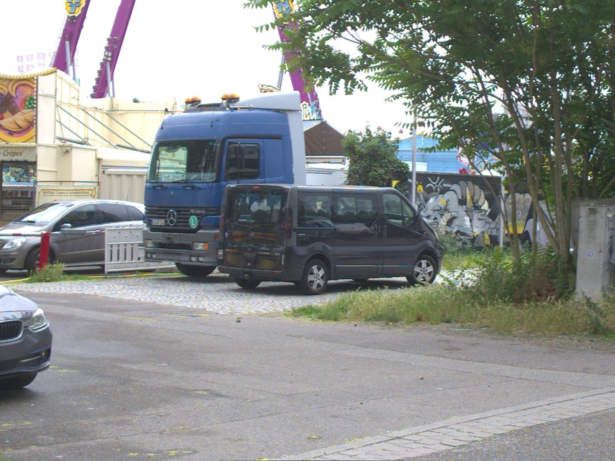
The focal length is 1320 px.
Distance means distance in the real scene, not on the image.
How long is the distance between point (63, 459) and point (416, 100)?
34.0 feet

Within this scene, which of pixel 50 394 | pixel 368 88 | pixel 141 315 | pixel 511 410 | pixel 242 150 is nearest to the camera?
pixel 511 410

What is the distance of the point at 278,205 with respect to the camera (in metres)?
24.6

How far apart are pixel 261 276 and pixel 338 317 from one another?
531 cm

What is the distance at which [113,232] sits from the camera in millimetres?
28225

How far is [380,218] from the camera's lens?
24.4m

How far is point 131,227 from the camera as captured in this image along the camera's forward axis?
1090 inches

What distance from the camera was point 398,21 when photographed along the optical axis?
665 inches

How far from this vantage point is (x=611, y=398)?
36.0 ft

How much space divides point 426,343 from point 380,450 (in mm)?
6123

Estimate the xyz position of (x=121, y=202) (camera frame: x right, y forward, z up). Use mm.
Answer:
(-4058, 28764, 606)

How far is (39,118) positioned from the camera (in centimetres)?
3453

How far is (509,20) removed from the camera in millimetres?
17186

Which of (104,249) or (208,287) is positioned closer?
(208,287)

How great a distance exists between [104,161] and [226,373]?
935 inches

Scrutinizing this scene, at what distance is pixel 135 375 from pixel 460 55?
22.6ft

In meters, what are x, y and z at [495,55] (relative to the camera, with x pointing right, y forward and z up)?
(2.37, 16.56, 2.20)

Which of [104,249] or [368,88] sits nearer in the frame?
[368,88]

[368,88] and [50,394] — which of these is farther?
[368,88]

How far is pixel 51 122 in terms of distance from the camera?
3336 cm

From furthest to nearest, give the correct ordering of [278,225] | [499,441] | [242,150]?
[242,150]
[278,225]
[499,441]

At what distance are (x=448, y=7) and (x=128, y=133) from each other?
2777 centimetres

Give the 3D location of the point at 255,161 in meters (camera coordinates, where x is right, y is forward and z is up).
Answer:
(-1.04, 26.43, 1.38)
